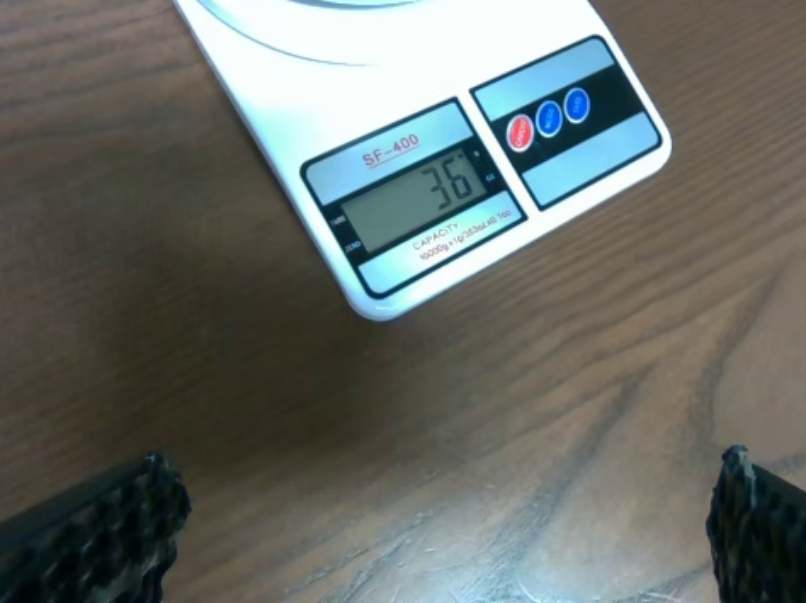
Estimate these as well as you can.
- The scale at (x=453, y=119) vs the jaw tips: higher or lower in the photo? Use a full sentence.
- In the photo, the scale at (x=453, y=119) appears higher than the jaw tips.
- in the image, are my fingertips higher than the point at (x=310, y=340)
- No.
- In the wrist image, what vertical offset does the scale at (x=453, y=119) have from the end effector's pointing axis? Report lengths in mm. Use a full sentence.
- In the gripper frame, the vertical correction needed to align with the scale is 41 millimetres up.
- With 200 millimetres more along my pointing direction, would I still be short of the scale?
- No
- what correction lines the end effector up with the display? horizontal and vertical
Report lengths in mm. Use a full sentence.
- Depth aside, aligning with the display needs a move of 5 millimetres to the left and 20 millimetres up.
